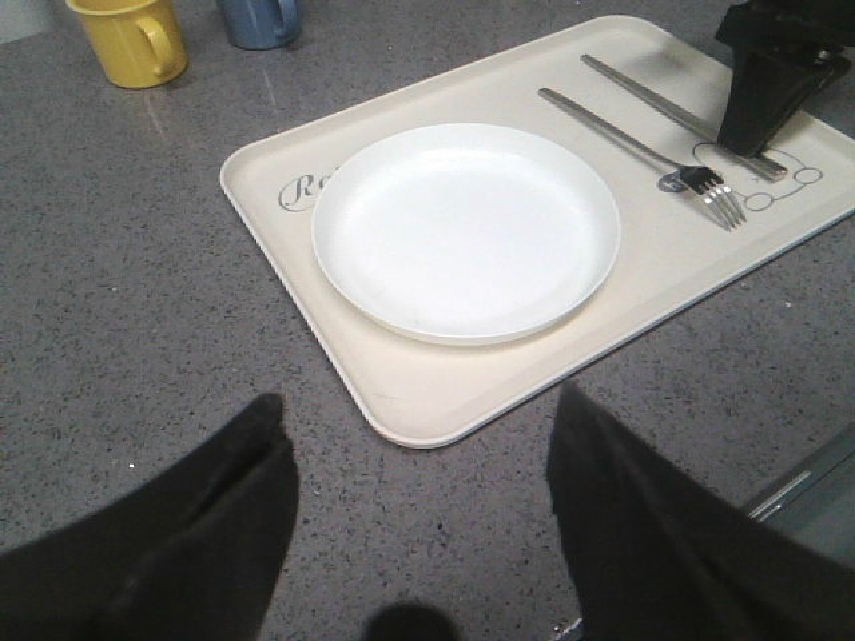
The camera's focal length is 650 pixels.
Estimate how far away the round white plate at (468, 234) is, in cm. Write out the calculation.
Actual size ≈ 18.0 cm
Edge pixels: (313, 233), (619, 233)
Size in pixels = 619 - 313 = 306 px
Depth = focal length * actual size / size in pixels = 650 * 18.0 / 306 = 38.2 cm
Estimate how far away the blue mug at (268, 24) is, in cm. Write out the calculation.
Actual size ≈ 6.4 cm
Edge pixels: (225, 24), (299, 24)
Size in pixels = 299 - 225 = 74 px
Depth = focal length * actual size / size in pixels = 650 * 6.4 / 74 = 56.2 cm
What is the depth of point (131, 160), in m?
0.47
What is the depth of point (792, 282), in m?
0.37
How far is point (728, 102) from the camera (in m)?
0.44
